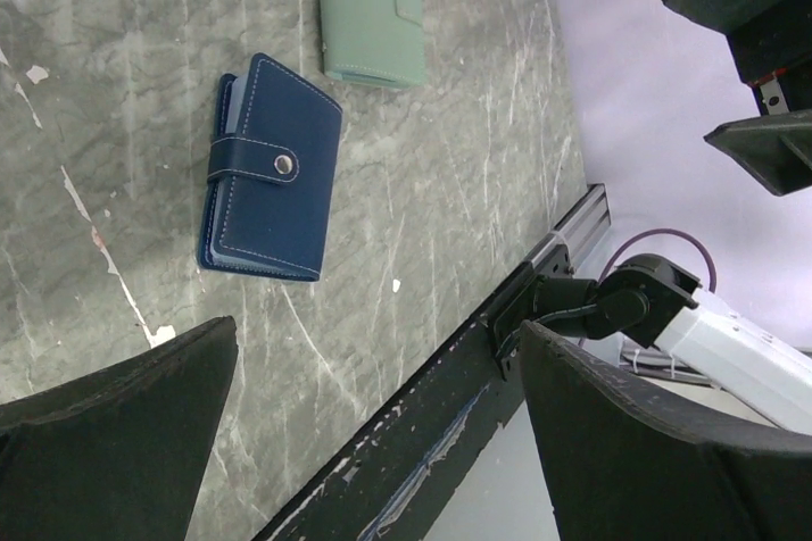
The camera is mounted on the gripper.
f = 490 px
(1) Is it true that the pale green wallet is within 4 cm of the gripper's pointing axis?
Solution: yep
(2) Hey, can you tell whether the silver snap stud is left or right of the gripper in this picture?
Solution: left
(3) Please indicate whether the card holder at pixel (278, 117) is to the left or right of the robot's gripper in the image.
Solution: left
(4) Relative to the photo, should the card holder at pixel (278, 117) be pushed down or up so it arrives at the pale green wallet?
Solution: up
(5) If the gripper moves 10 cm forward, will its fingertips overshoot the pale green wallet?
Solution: nope
